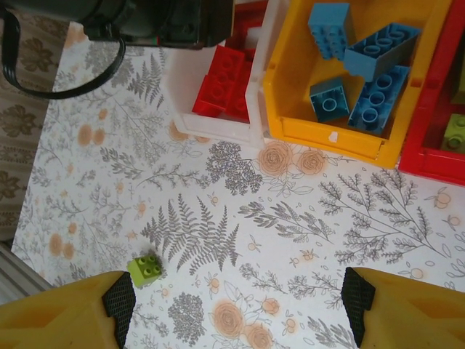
(1) Measuring how far the lime green lego near <144, 269> is from the light blue studded plastic brick near <330, 22>, with the tape's end hooked on the light blue studded plastic brick near <330, 22>, which way does the tape run across the photo: left or right?
Solution: left
(2) Suppose a leash fixed at the camera lets a toy go as far as the light blue studded plastic brick near <330, 22> at most. Could the toy get to the lime green lego near <144, 269>?
Solution: no
(3) If this image had been mistakenly mirrored left-to-right, on which side of the lime green lego near <144, 269> would the light blue studded plastic brick near <330, 22> appear, right or left?
Solution: left
(4) If a cord tied at the lens exactly reached the lime green lego near <144, 269>, would it be too short for the light blue studded plastic brick near <330, 22>?
Solution: no
(5) If you read the image row by row starting at the top edge, which of the light blue studded plastic brick near <330, 22> or the lime green lego near <144, 269> comes up first?
Solution: the light blue studded plastic brick
